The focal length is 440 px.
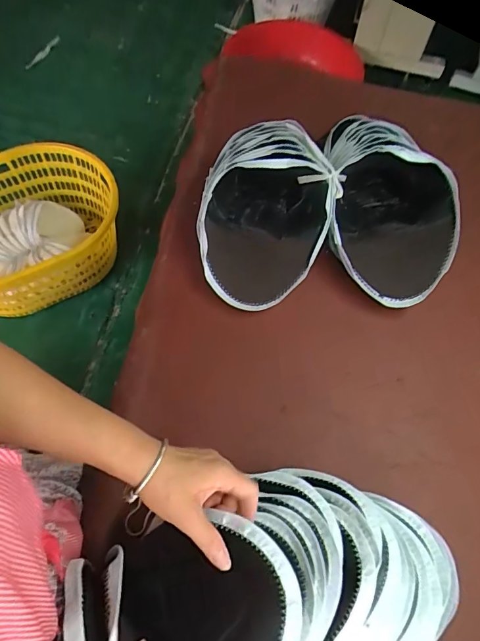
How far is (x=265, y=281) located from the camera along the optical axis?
2.250 ft

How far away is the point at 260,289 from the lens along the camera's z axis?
686 mm

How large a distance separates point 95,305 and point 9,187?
451 mm

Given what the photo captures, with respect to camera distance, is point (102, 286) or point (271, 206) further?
point (102, 286)

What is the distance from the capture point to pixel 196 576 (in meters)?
0.424

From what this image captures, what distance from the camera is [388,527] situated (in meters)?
0.488

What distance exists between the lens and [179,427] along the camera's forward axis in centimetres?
59.7

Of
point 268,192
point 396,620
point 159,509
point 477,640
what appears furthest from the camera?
point 268,192

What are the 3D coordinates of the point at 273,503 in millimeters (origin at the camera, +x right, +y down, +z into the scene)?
(36, 198, 473)

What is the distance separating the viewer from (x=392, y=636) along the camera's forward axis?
444 millimetres

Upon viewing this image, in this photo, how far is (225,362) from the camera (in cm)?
61.2

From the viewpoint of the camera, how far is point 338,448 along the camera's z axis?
0.633 m

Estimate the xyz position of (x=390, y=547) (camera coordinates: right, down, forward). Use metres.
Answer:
(0.162, 0.244, 0.472)

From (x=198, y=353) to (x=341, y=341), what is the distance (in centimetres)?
21.5

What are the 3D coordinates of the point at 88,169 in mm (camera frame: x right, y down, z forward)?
(-467, -465, 1351)

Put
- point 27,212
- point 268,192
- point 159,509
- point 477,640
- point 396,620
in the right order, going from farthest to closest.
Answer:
point 27,212
point 268,192
point 477,640
point 396,620
point 159,509

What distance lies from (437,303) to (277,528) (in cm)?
43.8

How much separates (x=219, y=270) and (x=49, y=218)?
3.490 feet

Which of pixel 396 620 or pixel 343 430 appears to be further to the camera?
pixel 343 430

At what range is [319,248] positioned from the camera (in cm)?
69.6

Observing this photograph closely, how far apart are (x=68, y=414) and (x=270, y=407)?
0.953 ft

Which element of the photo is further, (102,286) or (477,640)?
(102,286)

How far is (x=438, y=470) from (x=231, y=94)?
78.1 centimetres
